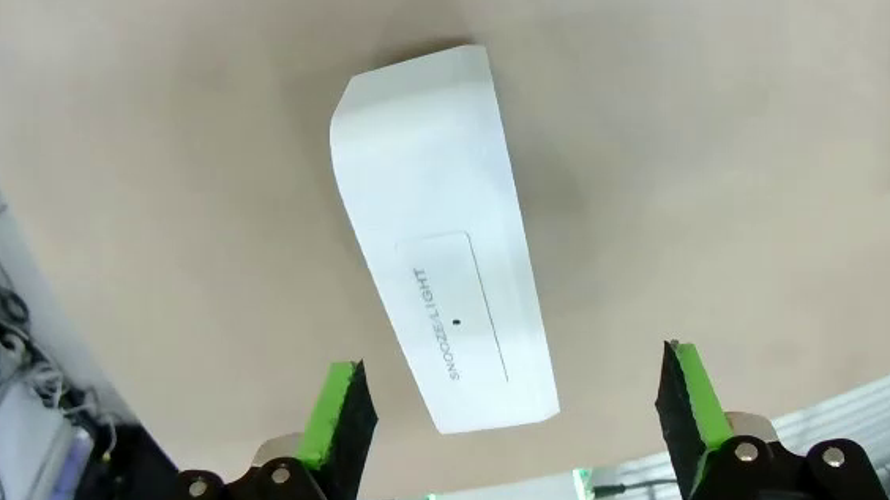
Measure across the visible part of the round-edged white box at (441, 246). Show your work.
Real size: about 4.7 cm
Endpoints: (364, 262), (524, 229)
Size in the image = sqrt((524 - 364)^2 + (262 - 229)^2) = 163 px
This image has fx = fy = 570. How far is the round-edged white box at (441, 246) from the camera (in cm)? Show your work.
Distance from the camera = focal length * real size / size in the image = 570 * 4.7 / 163 = 16.4 cm
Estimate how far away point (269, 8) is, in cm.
19.4
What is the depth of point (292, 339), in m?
0.272
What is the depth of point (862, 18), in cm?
20.7
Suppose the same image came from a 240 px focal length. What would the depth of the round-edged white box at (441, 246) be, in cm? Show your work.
Distance from the camera = focal length * real size / size in the image = 240 * 4.7 / 163 = 6.9 cm
